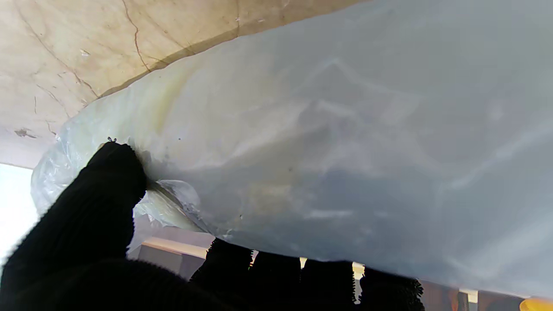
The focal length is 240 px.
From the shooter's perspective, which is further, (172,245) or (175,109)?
(172,245)

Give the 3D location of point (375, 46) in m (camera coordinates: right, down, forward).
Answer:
(0.029, -0.032, 0.065)

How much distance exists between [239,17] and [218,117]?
0.171 feet

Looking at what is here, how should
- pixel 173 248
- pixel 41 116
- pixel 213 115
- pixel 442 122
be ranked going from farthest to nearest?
pixel 173 248
pixel 41 116
pixel 213 115
pixel 442 122

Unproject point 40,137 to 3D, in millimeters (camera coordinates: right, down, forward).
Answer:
(-316, -36, 319)

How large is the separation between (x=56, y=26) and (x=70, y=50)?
0.02 m

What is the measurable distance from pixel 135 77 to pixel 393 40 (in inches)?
6.19

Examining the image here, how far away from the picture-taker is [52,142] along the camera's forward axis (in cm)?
34.3

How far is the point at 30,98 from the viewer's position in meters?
0.20

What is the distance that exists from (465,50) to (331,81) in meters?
0.03

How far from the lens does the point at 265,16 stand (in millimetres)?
102

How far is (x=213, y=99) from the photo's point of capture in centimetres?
8.5

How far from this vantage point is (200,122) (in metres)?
0.09

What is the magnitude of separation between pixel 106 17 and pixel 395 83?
0.426ft

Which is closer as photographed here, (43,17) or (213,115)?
(213,115)

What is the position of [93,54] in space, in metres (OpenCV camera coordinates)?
(-0.104, -0.064, 0.138)

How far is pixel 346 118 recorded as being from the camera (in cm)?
6.9

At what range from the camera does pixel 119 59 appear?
0.461ft

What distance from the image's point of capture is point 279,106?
7.4 cm

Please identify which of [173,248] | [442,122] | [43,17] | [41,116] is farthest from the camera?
[173,248]

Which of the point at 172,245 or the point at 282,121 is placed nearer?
the point at 282,121

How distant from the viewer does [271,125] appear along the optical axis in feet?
0.25
